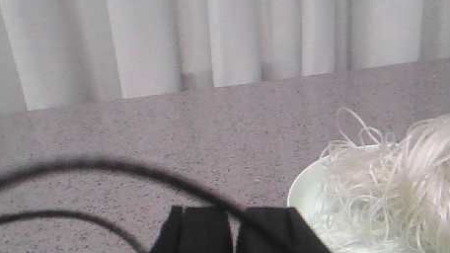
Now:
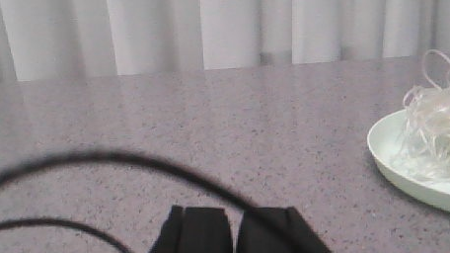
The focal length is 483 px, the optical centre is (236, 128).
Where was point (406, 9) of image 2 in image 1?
[321, 28]
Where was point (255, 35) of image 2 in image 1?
[173, 58]
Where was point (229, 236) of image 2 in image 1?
on the gripper
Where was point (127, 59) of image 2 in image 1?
[37, 93]
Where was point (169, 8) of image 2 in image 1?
[78, 35]
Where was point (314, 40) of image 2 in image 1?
[234, 61]
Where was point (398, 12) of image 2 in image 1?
[314, 31]
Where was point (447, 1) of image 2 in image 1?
[360, 16]
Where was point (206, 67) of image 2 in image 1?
[124, 95]
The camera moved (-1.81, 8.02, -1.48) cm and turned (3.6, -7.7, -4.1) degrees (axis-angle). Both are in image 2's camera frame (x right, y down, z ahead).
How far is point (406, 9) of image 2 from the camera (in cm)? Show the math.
In image 1: (321, 28)
Lens distortion: small
Without the rotation = (321, 28) rotated by (-3.6, 7.7, 4.1) degrees = (395, 65)
Parallax in y = 65 − 9 = 56 px
Pixels from centre = 65 − 128 = -63 px
Depth = (focal length × move down − pixels from centre × move ahead) / parallax = (483 × 8.02 − (-63) × (-1.48)) / 56 = (3873.66 − 93.24) / 56 = 3780.42 / 56 = 67.5 cm
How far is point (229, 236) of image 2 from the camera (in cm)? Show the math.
In image 1: it moves with the camera, so can't triangulate
Depth by eye ≈ 10.5 cm
